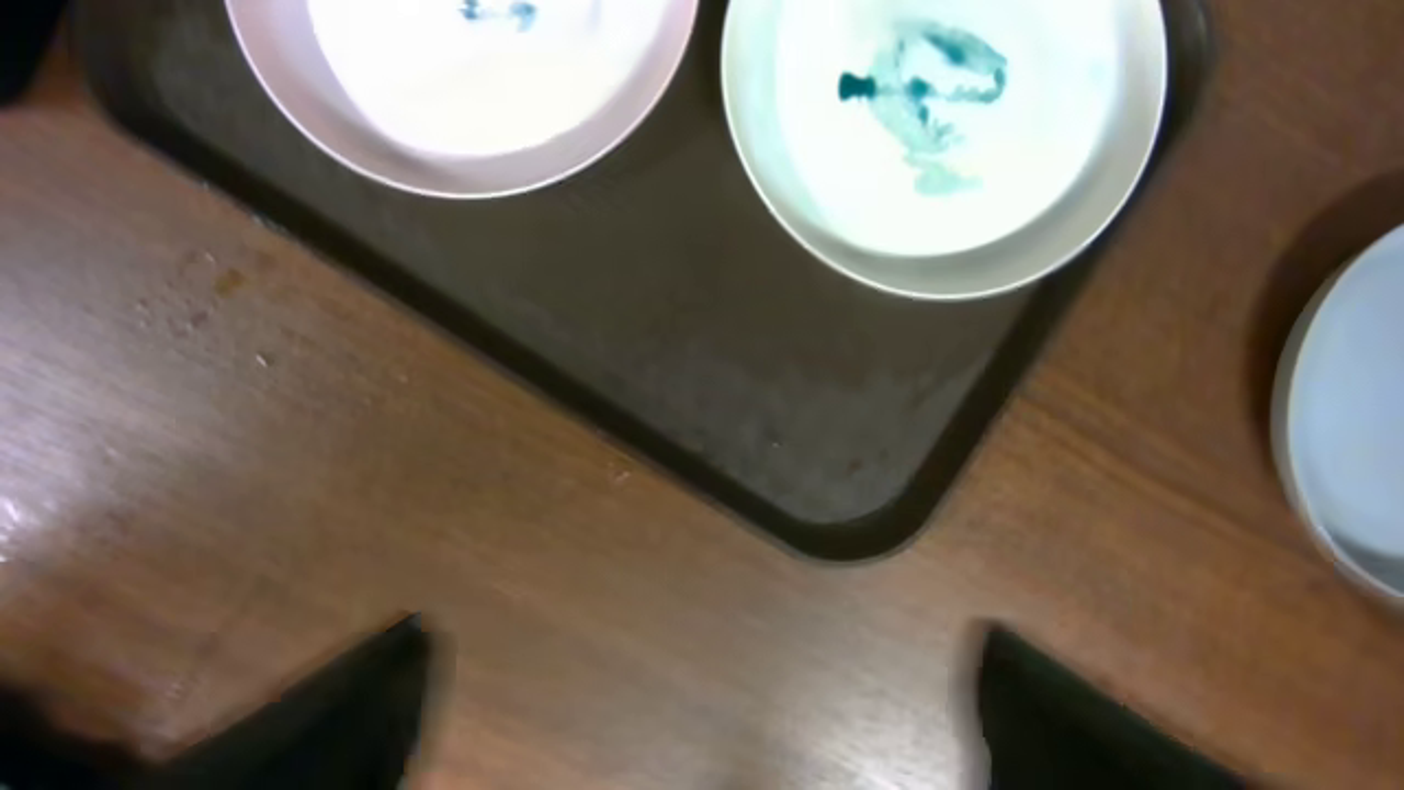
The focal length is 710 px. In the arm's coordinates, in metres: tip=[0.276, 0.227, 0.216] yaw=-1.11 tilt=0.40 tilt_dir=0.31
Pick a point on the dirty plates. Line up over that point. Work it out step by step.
Dirty plates: at (944, 132)
Where the gripper would land: (667, 453)
Gap right in the image: about 0.122 m
Gap up in the image: about 0.143 m
Image right, in the arm's axes = (cos(yaw), sin(yaw)) = (cos(-1.11), sin(-1.11)) = (0.445, -0.896)
Image up, in the arm's axes = (-sin(yaw), cos(yaw)) = (0.896, 0.445)
Move = gap right * image right + gap up * image up = 0.122 * (0.445, -0.896) + 0.143 * (0.896, 0.445) = (0.182, -0.046) m
Goal = tip + move = (0.276, 0.227) + (0.182, -0.046) = (0.458, 0.181) m
Distance to move = sqrt(0.182^2 + (-0.046)^2) = 0.188 m
Lined up before moving (within 0.02 m)? 0.188 >= 0.02, so no
